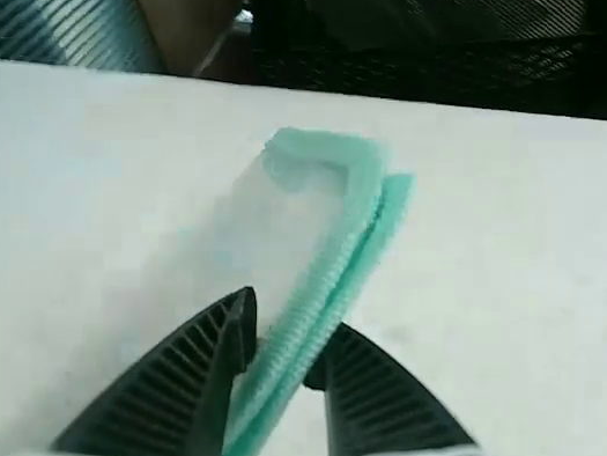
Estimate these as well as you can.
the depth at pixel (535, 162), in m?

I'd estimate 0.33 meters.

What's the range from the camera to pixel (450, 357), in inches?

10 inches, roughly.

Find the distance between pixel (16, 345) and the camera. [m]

0.27 meters or so.

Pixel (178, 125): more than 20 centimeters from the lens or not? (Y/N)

Y

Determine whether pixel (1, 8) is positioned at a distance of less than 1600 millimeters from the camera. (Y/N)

Y

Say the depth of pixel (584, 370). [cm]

Depth: 25 centimeters.

